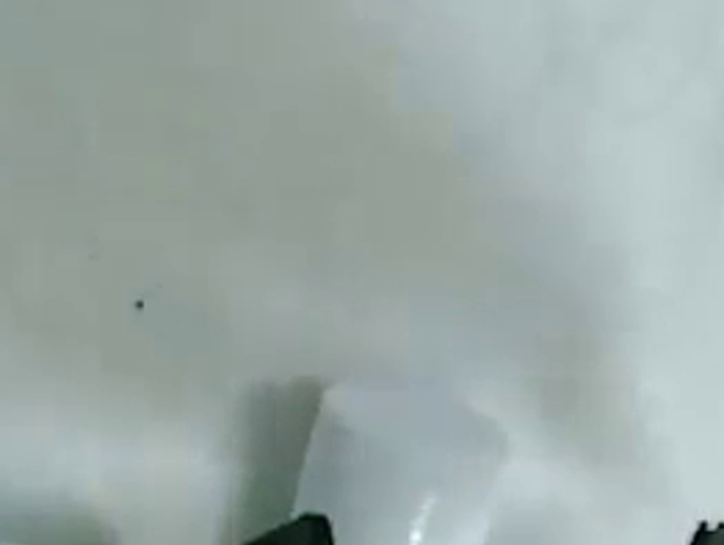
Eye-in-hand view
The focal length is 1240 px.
pixel [675, 455] camera distance: 13.5 cm
pixel [255, 200] depth: 12.9 cm
pixel [606, 507] depth from viewpoint: 13.7 cm
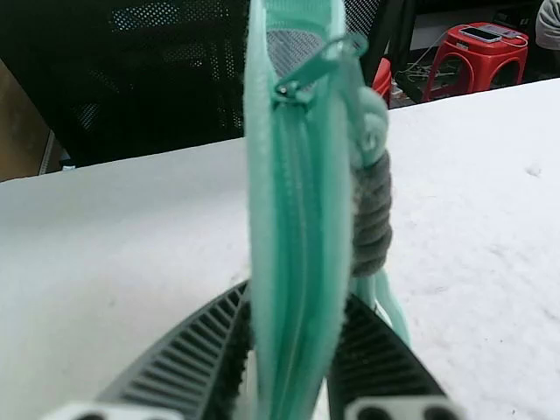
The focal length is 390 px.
pixel [330, 338] camera distance: 10.0 cm
pixel [234, 38] depth: 52.8 cm
pixel [5, 351] depth from viewpoint: 27.5 cm
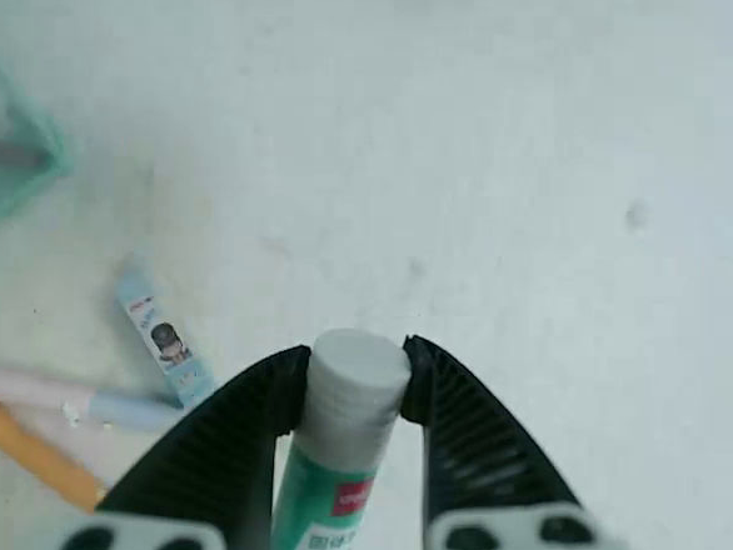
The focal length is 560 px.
the glue stick at pixel [337, 489] camera distance: 12.7 cm
pixel [101, 185] depth: 24.1 cm
pixel [543, 140] depth from viewpoint: 29.0 cm
